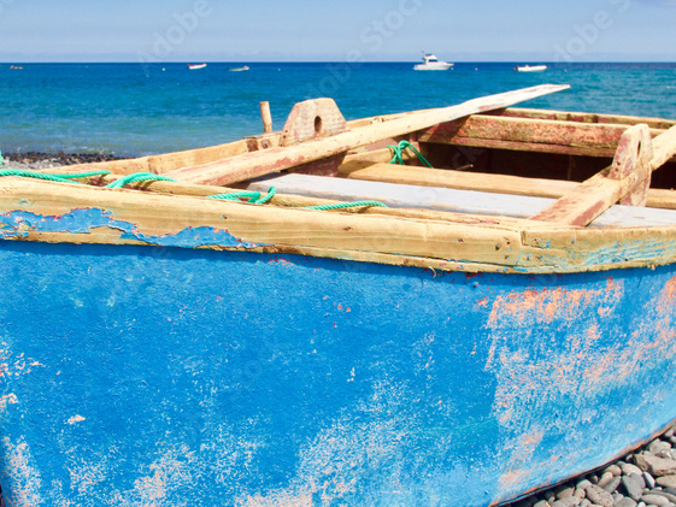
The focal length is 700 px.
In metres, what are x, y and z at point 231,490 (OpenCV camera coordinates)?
(-0.31, 0.68, 2.00)

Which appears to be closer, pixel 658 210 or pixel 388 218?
pixel 388 218

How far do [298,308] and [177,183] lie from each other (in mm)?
513

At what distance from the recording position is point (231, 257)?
1.77m

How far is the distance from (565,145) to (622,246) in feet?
8.04

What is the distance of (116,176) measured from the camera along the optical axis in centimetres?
217

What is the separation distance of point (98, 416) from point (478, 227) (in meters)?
1.17

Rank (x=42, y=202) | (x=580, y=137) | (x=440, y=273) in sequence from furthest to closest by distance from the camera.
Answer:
(x=580, y=137), (x=440, y=273), (x=42, y=202)

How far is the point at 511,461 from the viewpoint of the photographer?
2.43 m

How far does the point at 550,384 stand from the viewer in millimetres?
2366

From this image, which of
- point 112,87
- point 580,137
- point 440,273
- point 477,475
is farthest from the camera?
point 112,87

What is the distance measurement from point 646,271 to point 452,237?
0.91m

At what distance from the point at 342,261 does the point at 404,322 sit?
27 centimetres

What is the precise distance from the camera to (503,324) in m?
2.13

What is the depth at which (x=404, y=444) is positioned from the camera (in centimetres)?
215

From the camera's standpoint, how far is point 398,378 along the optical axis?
2049 millimetres

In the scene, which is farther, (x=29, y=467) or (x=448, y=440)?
(x=448, y=440)

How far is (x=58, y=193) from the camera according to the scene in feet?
5.28

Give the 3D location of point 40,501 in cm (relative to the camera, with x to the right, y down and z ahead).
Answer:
(-82, 68, 186)

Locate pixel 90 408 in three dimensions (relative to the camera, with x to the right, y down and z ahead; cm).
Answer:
(-66, 41, 181)

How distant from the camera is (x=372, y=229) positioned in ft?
6.01

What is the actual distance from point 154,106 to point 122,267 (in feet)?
112

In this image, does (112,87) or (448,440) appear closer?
(448,440)
